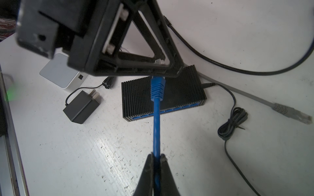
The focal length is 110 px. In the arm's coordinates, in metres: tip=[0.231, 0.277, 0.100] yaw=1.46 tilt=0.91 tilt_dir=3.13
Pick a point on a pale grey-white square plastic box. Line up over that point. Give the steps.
Pale grey-white square plastic box: at (59, 71)
Where the gripper would land: (162, 155)
Gap right in the image ≈ -0.228 m
Gap up in the image ≈ 0.162 m
Image right, in the arm's axes = (cos(yaw), sin(yaw)) = (cos(1.46), sin(1.46)) = (0.111, 0.994)
Image up, in the arm's axes = (-sin(yaw), cos(yaw)) = (-0.994, 0.111)
Move = gap right × image right + gap up × image up = -0.228 × (0.111, 0.994) + 0.162 × (-0.994, 0.111) = (-0.186, -0.209) m
Goal = tip + move = (0.231, 0.277) + (-0.186, -0.209) = (0.045, 0.068) m
Distance to move = √((-0.186)² + (-0.209)²) = 0.280 m
Lined up before moving (within 0.02 m)? 0.280 ≥ 0.02, so no
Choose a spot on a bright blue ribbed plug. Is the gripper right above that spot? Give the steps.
Bright blue ribbed plug: at (158, 86)
Where the gripper would land: (162, 155)
Gap right in the image ≈ 0.004 m
Gap up in the image ≈ 0.063 m
Image right, in the arm's axes = (cos(yaw), sin(yaw)) = (cos(1.46), sin(1.46)) = (0.111, 0.994)
Image up, in the arm's axes = (-sin(yaw), cos(yaw)) = (-0.994, 0.111)
Move = gap right × image right + gap up × image up = 0.004 × (0.111, 0.994) + 0.063 × (-0.994, 0.111) = (-0.062, 0.011) m
Goal = tip + move = (0.231, 0.277) + (-0.062, 0.011) = (0.169, 0.288) m
Distance to move = √((-0.062)² + 0.011²) = 0.063 m
Lined up (within 0.02 m)? 0.063 ≥ 0.02, so no
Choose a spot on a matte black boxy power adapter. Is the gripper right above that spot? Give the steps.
Matte black boxy power adapter: at (81, 107)
Where the gripper would land: (162, 155)
Gap right in the image ≈ -0.146 m
Gap up in the image ≈ 0.075 m
Image right, in the arm's axes = (cos(yaw), sin(yaw)) = (cos(1.46), sin(1.46)) = (0.111, 0.994)
Image up, in the arm's axes = (-sin(yaw), cos(yaw)) = (-0.994, 0.111)
Move = gap right × image right + gap up × image up = -0.146 × (0.111, 0.994) + 0.075 × (-0.994, 0.111) = (-0.091, -0.137) m
Goal = tip + move = (0.231, 0.277) + (-0.091, -0.137) = (0.140, 0.140) m
Distance to move = √((-0.091)² + (-0.137)²) = 0.164 m
Lined up (within 0.02 m)? 0.164 ≥ 0.02, so no
